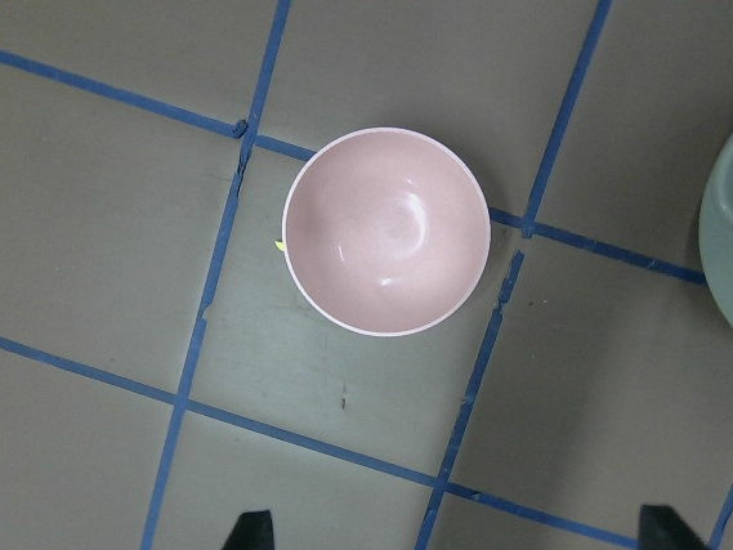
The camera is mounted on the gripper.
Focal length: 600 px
width of the pink bowl?
A. 75 millimetres
B. 321 millimetres
C. 155 millimetres
Answer: C
